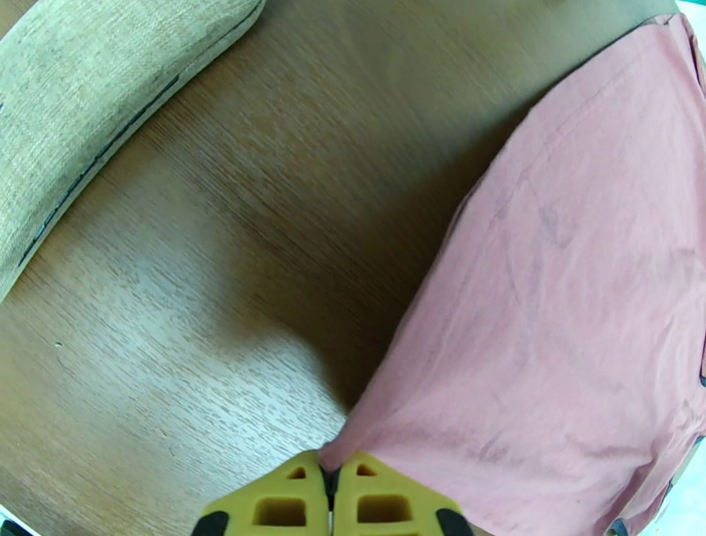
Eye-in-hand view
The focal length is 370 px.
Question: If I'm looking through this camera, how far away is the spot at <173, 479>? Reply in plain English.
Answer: The spot at <173, 479> has a depth from the camera of 12.5 cm.

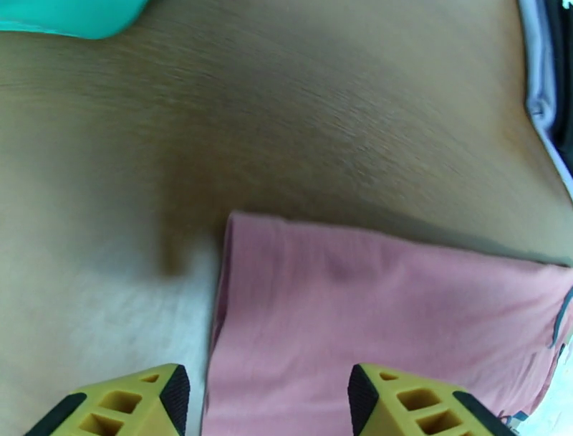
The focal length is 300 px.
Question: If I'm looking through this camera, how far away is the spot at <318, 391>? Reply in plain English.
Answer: The spot at <318, 391> has a depth from the camera of 15.3 cm.

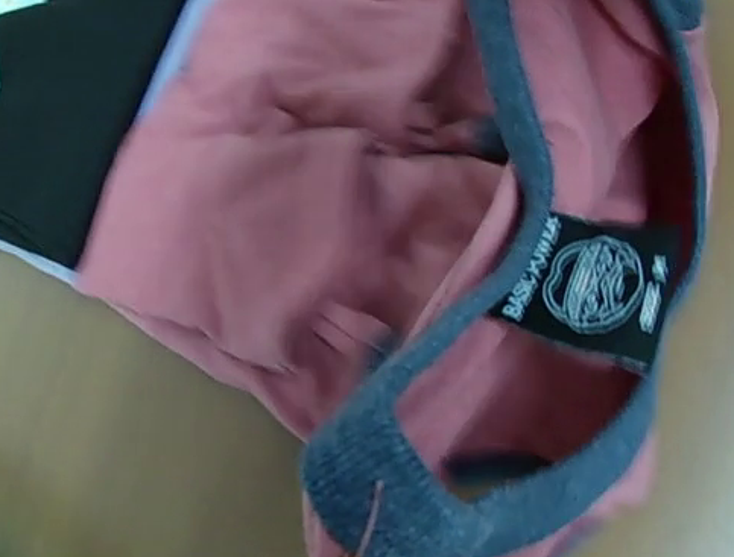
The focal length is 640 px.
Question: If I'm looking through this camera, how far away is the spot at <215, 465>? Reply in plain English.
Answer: The spot at <215, 465> has a depth from the camera of 32.8 cm.

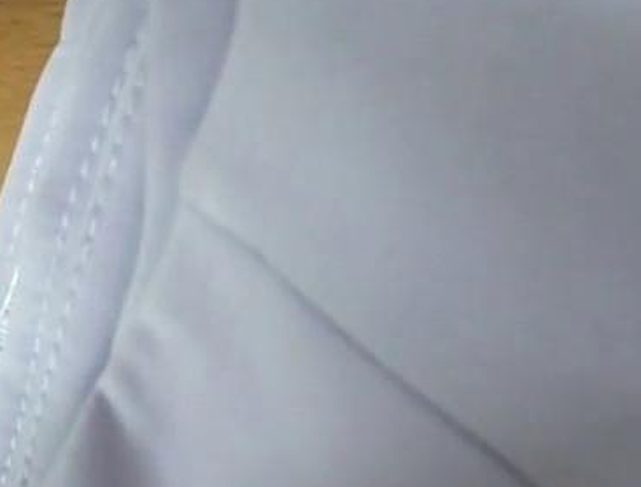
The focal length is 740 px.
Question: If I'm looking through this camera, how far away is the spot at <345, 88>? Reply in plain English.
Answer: The spot at <345, 88> has a depth from the camera of 8.0 cm.

